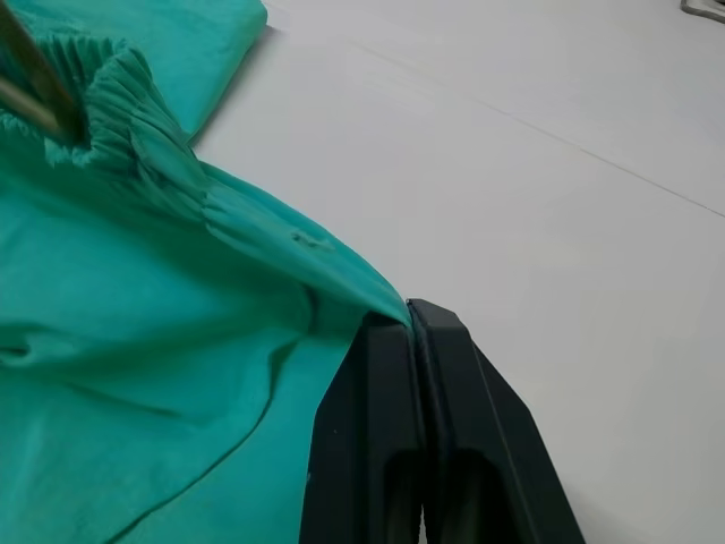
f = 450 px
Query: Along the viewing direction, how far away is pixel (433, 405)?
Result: 0.065 m.
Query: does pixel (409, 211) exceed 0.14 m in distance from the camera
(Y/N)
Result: Y.
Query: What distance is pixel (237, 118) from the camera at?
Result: 0.259 m.
